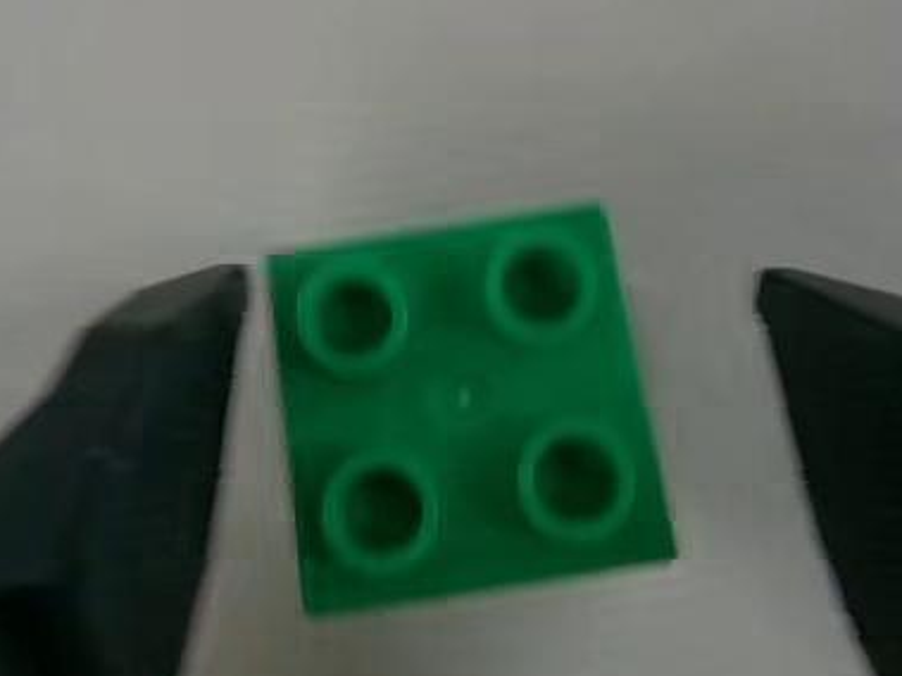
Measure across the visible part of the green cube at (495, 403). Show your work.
Physical size ≈ 3.3 cm
Edge pixels: (289, 436), (640, 380)
Size in pixels = √((640 - 289)² + (436 - 380)²) = 355 px
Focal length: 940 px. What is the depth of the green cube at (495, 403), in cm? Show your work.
Distance from the camera = focal length · physical size / size in pixels = 940 · 3.3 / 355 = 8.7 cm
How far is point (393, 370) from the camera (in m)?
0.089
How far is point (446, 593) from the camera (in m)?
0.084
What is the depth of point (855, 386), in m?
0.084
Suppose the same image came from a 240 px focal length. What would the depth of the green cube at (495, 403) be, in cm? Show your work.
Distance from the camera = focal length · physical size / size in pixels = 240 · 3.3 / 355 = 2.2 cm
